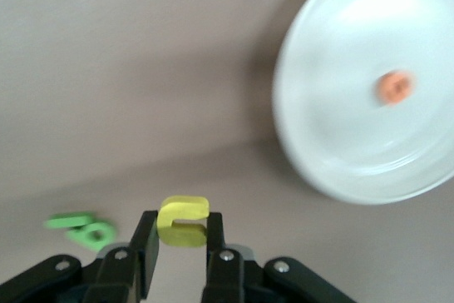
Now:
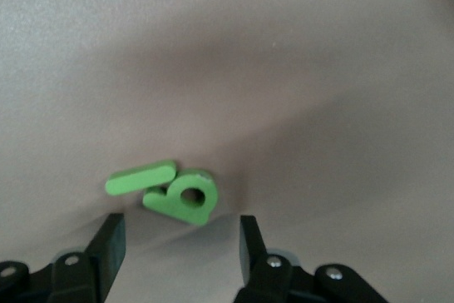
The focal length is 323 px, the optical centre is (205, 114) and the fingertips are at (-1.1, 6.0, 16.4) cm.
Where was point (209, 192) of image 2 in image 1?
[108, 233]
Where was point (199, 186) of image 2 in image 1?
[103, 229]
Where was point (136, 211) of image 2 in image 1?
[60, 239]
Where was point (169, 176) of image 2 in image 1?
[85, 221]
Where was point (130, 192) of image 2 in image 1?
[59, 227]
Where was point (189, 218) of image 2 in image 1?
[92, 247]
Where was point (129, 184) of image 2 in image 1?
[60, 223]
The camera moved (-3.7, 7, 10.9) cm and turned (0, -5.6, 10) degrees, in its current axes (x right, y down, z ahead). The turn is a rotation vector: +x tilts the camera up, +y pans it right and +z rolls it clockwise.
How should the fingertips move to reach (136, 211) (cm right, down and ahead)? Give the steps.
Match in image 1: (60, 239)
Lens distortion: too large to triangulate
Estimated depth ≈ 15.7 cm
Right of the camera = (x − centre x) × depth ÷ focal length = (136 − 205) × 15.7 ÷ 323 = -3.4 cm
Down from the camera = (y − centre y) × depth ÷ focal length = (211 − 114) × 15.7 ÷ 323 = 4.7 cm
Offset = (right, down, depth) − fingertips = (-3.4, 4.7, 15.7) − (-1.1, 6.0, 16.4) = (-2.3, -1.3, -0.7) cm
Between the fingers? maybe
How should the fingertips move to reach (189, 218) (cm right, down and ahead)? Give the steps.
Match in image 1: (92, 247)
Lens distortion: too large to triangulate
Estimated depth ≈ 15.2 cm
Right of the camera = (x − centre x) × depth ÷ focal length = (189 − 205) × 15.2 ÷ 323 = -0.8 cm
Down from the camera = (y − centre y) × depth ÷ focal length = (218 − 114) × 15.2 ÷ 323 = 4.9 cm
Offset = (right, down, depth) − fingertips = (-0.8, 4.9, 15.2) − (-1.1, 6.0, 16.4) = (0.3, -1.1, -1.2) cm
Between the fingers? maybe
